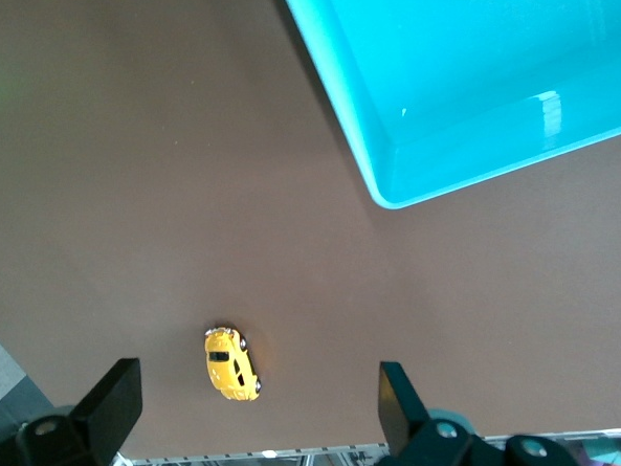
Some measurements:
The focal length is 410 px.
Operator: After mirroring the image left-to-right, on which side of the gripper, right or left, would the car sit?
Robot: right
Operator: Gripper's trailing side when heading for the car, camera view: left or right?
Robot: right
